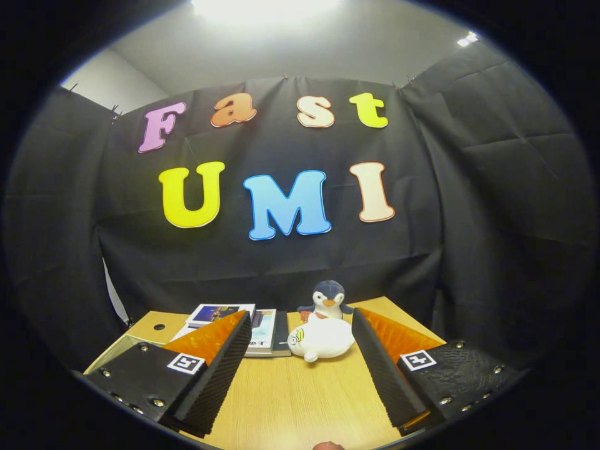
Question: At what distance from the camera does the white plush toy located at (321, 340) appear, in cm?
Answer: approximately 44.9 cm

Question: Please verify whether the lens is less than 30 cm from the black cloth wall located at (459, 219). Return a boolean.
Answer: false

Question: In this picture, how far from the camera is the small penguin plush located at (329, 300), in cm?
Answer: approximately 58.0 cm

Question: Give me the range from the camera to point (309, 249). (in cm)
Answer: approximately 85.4 cm

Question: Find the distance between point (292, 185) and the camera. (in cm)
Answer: approximately 85.1 cm

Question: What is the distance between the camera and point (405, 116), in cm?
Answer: approximately 84.3 cm

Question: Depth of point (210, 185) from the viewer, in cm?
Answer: approximately 83.3 cm

